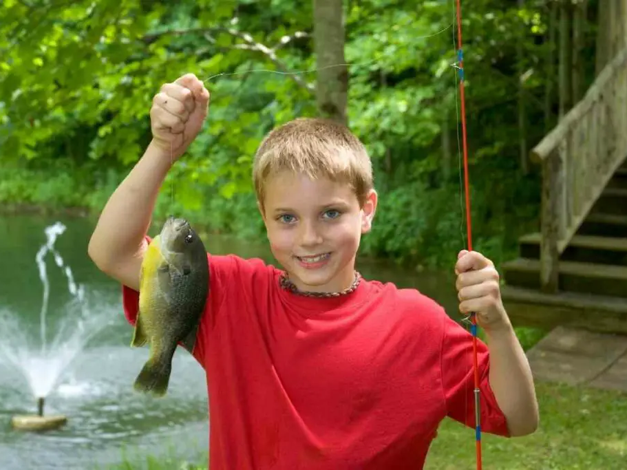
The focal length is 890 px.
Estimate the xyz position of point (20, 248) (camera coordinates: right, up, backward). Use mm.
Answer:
(-5605, -251, -17032)

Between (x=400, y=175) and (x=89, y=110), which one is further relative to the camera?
(x=400, y=175)

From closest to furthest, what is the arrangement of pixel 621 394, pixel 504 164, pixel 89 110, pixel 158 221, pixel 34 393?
pixel 621 394
pixel 89 110
pixel 34 393
pixel 504 164
pixel 158 221

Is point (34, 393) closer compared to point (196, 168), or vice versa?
point (196, 168)

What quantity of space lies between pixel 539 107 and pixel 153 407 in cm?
765

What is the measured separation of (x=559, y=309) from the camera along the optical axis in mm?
6607

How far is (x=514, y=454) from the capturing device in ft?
14.8

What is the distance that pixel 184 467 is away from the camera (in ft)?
16.5

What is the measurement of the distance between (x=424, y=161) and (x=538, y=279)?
6.21 meters

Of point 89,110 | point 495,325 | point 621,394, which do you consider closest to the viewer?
point 495,325

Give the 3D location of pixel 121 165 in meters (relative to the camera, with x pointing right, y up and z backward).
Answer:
(-5.19, 1.88, -24.02)

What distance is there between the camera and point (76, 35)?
587cm

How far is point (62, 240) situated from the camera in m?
18.3

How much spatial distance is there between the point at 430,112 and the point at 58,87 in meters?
6.60

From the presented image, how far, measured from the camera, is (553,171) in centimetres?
664

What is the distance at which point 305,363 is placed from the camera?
187 centimetres

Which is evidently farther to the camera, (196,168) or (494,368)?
(196,168)

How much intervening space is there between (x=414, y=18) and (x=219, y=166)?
5.88 feet

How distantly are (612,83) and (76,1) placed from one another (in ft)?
15.6

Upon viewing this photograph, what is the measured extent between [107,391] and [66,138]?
60.7ft

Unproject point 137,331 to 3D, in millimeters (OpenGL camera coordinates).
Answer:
(-333, -182, -1682)

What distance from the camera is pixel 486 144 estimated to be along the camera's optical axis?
13.7m

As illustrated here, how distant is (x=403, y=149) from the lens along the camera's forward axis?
1522cm
